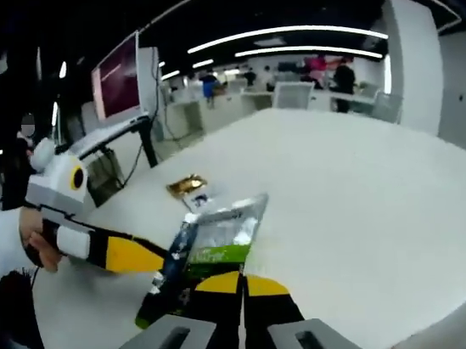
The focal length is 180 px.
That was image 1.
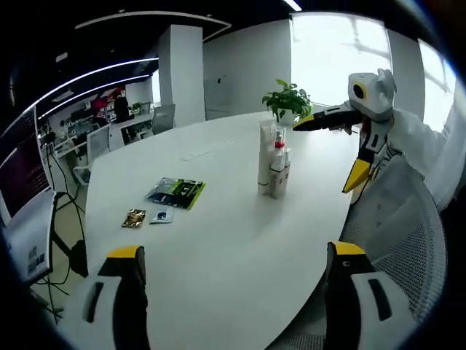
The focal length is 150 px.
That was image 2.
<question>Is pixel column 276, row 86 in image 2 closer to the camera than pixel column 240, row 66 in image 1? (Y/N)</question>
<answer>Y</answer>
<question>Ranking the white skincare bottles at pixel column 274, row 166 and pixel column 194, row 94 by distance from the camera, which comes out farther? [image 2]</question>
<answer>pixel column 194, row 94</answer>
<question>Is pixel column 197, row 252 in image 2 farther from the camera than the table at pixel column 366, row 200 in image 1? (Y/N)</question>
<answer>Y</answer>
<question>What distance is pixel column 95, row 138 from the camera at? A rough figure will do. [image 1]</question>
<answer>34 cm</answer>
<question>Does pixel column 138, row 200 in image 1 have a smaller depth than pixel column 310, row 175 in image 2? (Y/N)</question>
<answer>Y</answer>
